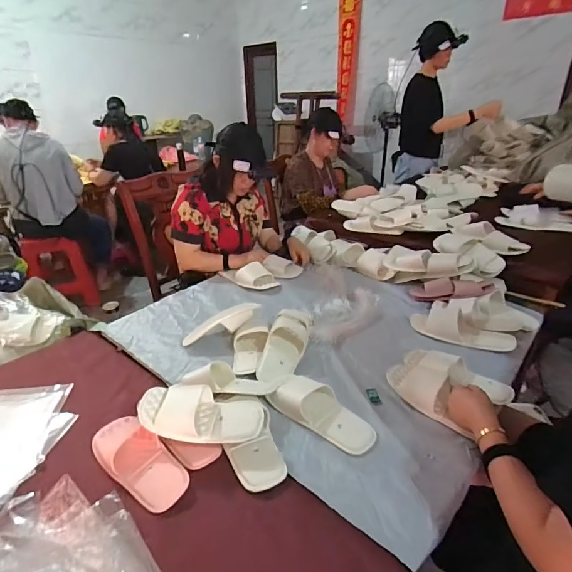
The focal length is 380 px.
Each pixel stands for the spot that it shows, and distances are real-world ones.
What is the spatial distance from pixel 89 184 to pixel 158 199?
3.256ft

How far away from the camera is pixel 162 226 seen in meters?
1.62

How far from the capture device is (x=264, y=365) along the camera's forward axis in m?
0.87

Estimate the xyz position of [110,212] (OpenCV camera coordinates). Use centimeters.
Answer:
(-115.7, -48.0, 250.2)

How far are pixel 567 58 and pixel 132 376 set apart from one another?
2.67 m

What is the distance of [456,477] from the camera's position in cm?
64.3

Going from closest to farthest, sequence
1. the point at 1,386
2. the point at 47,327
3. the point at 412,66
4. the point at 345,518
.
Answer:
the point at 345,518, the point at 1,386, the point at 47,327, the point at 412,66

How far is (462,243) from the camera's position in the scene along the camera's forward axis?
1146 millimetres

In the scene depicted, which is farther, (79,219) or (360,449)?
(79,219)

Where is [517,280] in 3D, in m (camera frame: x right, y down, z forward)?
(0.675, -0.017, 1.108)

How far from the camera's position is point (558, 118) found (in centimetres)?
167.4

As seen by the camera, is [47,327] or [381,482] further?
[47,327]

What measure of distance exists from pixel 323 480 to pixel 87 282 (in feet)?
6.56

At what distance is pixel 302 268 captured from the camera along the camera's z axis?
130.1 cm

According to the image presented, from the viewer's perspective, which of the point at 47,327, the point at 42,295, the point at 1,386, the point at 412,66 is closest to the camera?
the point at 1,386

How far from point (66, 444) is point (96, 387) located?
0.15 meters

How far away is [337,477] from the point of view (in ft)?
2.16

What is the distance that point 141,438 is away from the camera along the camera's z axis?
704 millimetres

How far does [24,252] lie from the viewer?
2130 mm

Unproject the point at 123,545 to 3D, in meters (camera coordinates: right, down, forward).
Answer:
(-0.227, 0.363, 0.532)

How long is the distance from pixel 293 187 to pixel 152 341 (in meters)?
1.06

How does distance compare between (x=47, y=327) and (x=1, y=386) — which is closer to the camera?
(x=1, y=386)

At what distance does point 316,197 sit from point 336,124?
31.9cm
